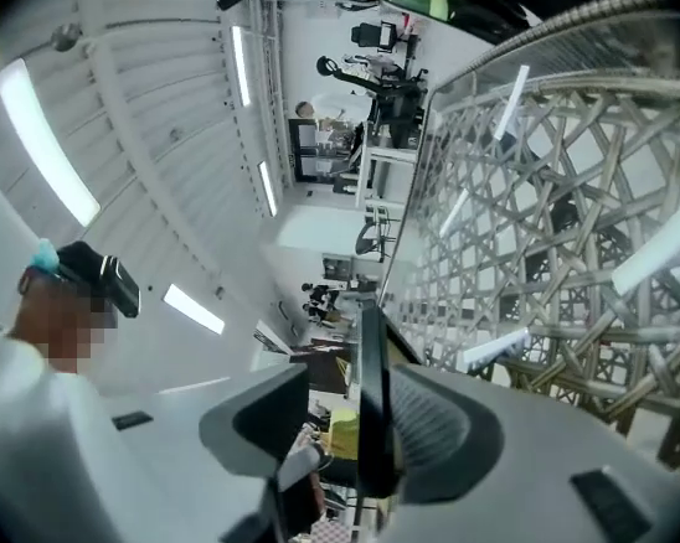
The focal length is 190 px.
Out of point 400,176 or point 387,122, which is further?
point 400,176

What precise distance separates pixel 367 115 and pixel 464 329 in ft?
7.560

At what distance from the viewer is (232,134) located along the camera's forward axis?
249.2 centimetres

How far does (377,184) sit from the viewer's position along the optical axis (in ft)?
15.848

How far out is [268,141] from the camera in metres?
3.472

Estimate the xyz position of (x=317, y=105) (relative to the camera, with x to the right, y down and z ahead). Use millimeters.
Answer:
(-261, -1827, 1668)

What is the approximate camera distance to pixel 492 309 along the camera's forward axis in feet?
0.464

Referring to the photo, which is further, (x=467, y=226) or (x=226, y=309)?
(x=226, y=309)

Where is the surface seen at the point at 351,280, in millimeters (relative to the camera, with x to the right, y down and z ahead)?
(241, 190, 3787)

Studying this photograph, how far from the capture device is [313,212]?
4.522m

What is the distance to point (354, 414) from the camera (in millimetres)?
1745

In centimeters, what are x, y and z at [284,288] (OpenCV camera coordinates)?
(-159.0, 48.2, 527.2)

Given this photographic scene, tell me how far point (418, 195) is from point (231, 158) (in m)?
3.532

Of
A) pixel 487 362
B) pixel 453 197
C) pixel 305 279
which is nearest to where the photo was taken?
pixel 487 362

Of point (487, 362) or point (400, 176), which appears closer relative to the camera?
point (487, 362)

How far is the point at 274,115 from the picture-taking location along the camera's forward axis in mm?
3483

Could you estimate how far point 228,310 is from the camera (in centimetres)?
327.5

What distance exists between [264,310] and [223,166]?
3.589m

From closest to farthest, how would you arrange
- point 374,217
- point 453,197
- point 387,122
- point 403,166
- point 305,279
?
point 453,197, point 387,122, point 403,166, point 374,217, point 305,279

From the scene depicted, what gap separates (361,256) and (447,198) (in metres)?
3.620

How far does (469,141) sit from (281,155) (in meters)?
5.246

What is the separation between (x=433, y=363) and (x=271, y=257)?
174.13 inches

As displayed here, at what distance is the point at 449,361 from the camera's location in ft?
0.632
